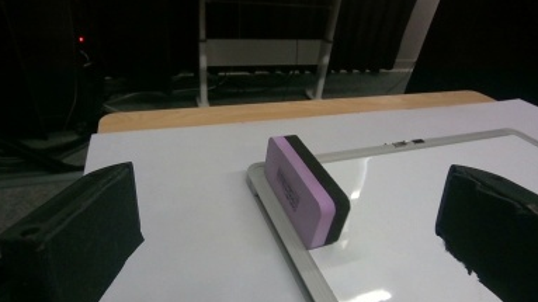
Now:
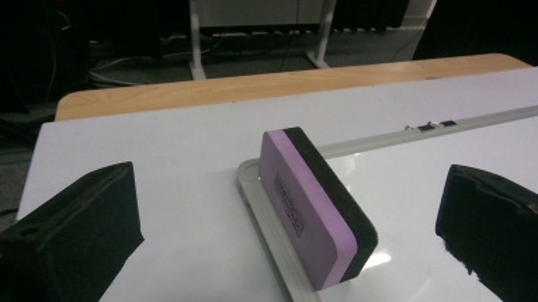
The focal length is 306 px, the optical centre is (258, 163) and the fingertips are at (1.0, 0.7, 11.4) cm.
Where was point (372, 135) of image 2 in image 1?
[356, 149]
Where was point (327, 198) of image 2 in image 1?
[315, 179]
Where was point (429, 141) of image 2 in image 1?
[402, 154]
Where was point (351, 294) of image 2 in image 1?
[334, 253]
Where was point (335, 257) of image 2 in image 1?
[319, 217]
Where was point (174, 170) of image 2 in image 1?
[196, 171]
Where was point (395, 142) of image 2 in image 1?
[374, 153]
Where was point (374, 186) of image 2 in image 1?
[354, 184]
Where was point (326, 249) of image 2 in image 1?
[313, 212]
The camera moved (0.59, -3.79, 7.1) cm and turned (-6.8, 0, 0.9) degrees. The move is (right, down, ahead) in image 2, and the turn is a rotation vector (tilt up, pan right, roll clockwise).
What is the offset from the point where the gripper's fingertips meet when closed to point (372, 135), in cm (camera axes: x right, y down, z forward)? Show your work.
In image 1: (356, 149)
Lens distortion: small
Without the rotation = (356, 149) rotated by (6.8, 0, -0.9) degrees = (357, 111)
Shift in y = 111 - 135 = -24 px
Pixels from centre = 111 - 163 = -52 px
Depth = (focal length * move down - pixels from centre * move ahead) / shift = (306 * (-3.79) - (-52) * 7.1) / (-24) = (-1159.74 - (-369.2)) / (-24) = -790.54 / (-24) = 32.9 cm
Right of the camera = (x - centre x) * depth / focal length = (372 - 258) * 32.9 / 306 = 12.3 cm
Down from the camera = (y - centre y) * depth / focal length = (135 - 163) * 32.9 / 306 = -3.0 cm
From the fingertips = (right, down, depth) - fingertips = (12.3, -3.0, 32.9) - (1.0, 0.7, 11.4) = (11.3, -3.7, 21.5) cm
Between the fingers? no
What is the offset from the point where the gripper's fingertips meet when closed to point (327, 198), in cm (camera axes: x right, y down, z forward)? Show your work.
In image 1: (315, 179)
Lens distortion: small
Without the rotation = (315, 179) rotated by (6.8, 0, -0.9) degrees = (315, 142)
Shift in y = 142 - 198 = -56 px
Pixels from centre = 142 - 163 = -21 px
Depth = (focal length * move down - pixels from centre * move ahead) / shift = (306 * (-3.79) - (-21) * 7.1) / (-56) = (-1159.74 - (-149.1)) / (-56) = -1010.64 / (-56) = 18.0 cm
Right of the camera = (x - centre x) * depth / focal length = (327 - 258) * 18.0 / 306 = 4.1 cm
Down from the camera = (y - centre y) * depth / focal length = (198 - 163) * 18.0 / 306 = 2.1 cm
From the fingertips = (right, down, depth) - fingertips = (4.1, 2.1, 18.0) - (1.0, 0.7, 11.4) = (3.1, 1.4, 6.6) cm
Between the fingers? no
